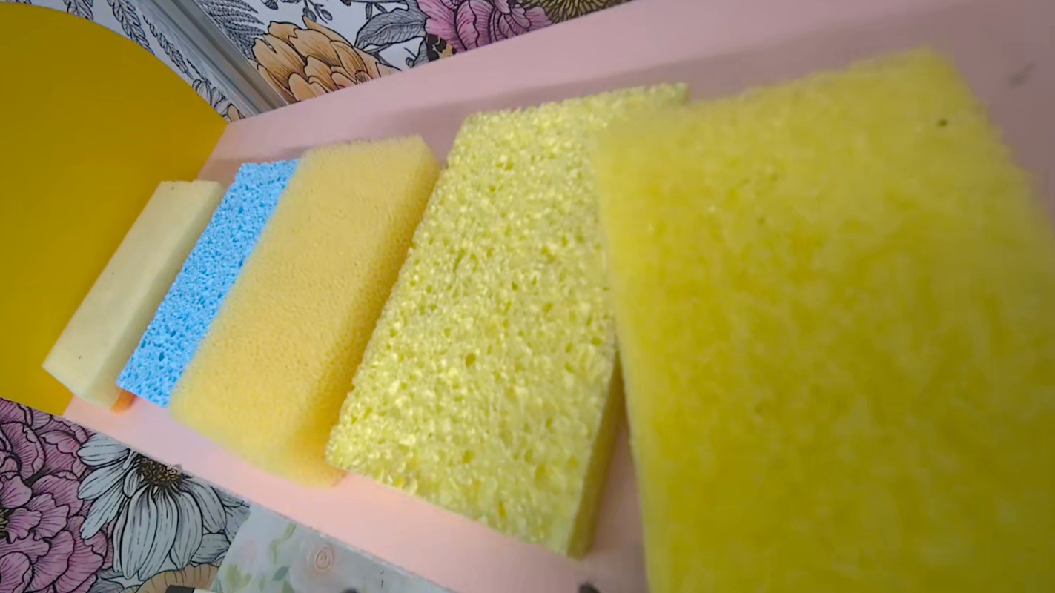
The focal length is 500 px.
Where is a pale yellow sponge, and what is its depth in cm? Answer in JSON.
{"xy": [477, 416], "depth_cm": 12.5}
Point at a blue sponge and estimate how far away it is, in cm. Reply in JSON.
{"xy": [210, 271], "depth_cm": 22.9}
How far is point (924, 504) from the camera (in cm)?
7.4
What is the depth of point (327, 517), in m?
0.153
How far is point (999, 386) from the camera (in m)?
0.075
